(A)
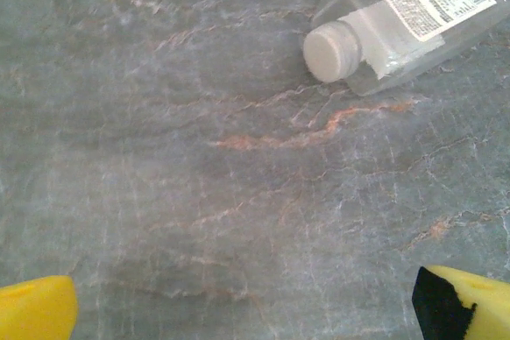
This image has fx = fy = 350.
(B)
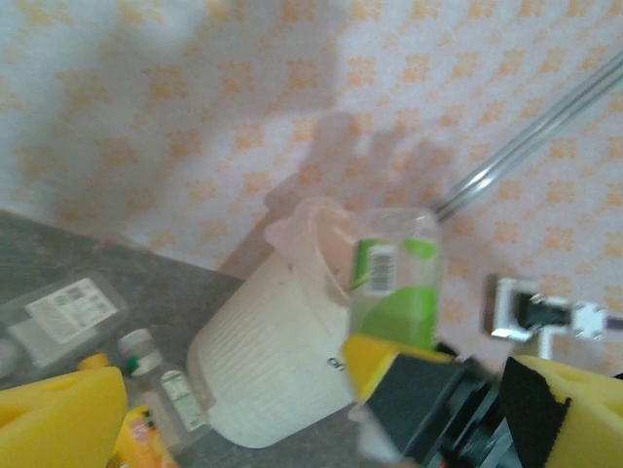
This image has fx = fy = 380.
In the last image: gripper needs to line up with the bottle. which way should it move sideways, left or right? left
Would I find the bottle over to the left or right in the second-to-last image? right
